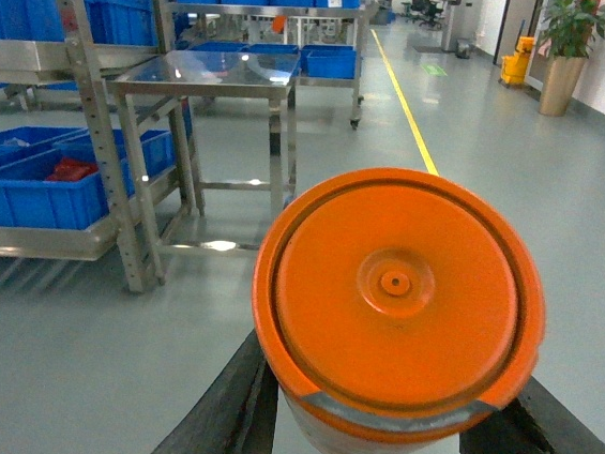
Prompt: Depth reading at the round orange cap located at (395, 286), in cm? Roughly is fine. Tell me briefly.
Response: 6 cm from the camera.

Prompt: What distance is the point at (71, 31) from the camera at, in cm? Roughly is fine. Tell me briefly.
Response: 116 cm from the camera.

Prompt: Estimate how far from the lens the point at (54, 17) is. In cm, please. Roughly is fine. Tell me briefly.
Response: 126 cm or so.

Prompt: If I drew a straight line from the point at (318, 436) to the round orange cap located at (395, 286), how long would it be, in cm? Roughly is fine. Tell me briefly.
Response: approx 4 cm

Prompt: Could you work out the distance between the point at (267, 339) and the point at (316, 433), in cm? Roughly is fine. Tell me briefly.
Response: Just about 3 cm.

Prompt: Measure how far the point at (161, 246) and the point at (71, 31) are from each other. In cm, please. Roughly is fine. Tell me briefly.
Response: Approximately 74 cm.

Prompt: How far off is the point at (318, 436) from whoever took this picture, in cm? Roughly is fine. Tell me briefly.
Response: About 8 cm.

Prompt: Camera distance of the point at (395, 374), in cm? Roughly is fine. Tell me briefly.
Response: Close to 6 cm.

